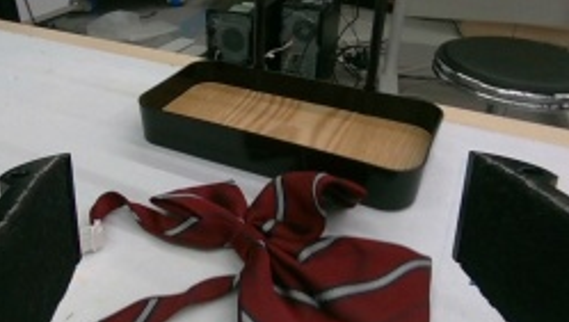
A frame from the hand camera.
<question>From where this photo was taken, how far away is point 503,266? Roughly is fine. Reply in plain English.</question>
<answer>The depth of point 503,266 is 0.1 m.</answer>
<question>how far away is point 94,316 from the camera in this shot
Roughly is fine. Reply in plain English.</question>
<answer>In camera coordinates, point 94,316 has a depth of 0.2 m.</answer>
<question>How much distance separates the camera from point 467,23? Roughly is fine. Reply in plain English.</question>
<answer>Measured from the camera, point 467,23 is 2.5 m away.</answer>
